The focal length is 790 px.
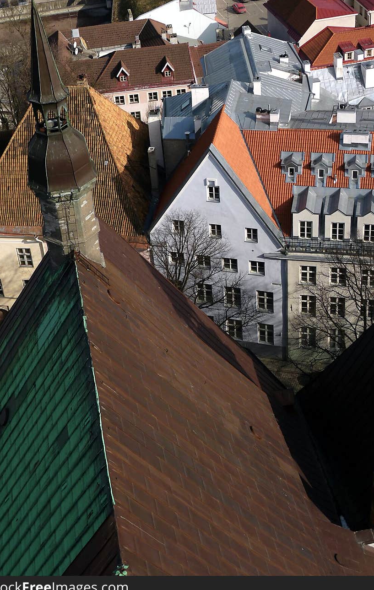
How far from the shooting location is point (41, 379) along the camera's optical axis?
802 inches

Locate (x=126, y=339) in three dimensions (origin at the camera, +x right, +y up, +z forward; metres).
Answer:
(-1.54, -1.13, 19.83)

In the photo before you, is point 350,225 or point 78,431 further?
point 350,225

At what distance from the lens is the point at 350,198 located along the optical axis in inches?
1805

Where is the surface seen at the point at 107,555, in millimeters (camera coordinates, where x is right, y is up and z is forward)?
(-1444, -4722, 14274)

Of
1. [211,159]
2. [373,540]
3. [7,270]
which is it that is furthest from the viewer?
[7,270]

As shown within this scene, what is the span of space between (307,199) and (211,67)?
2206cm

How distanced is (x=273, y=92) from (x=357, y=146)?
455 inches

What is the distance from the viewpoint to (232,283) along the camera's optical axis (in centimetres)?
4885

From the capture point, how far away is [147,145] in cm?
5408

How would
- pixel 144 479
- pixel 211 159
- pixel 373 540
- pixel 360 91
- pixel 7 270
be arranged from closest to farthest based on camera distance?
pixel 144 479, pixel 373 540, pixel 211 159, pixel 7 270, pixel 360 91

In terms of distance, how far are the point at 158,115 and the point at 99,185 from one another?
674 centimetres

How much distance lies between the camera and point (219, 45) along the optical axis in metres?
77.2

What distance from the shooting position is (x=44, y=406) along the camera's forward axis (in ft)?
63.9

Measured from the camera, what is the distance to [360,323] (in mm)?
48521

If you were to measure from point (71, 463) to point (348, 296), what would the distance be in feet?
106

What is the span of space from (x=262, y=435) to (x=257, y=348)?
2835 centimetres

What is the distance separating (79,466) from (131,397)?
2.18 meters

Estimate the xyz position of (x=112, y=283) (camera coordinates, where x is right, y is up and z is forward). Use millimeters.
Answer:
(-2060, 316, 21694)

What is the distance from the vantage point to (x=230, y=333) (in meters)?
51.3

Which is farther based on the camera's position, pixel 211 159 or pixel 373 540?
pixel 211 159

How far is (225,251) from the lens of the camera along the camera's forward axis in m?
47.4

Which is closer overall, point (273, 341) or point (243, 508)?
point (243, 508)
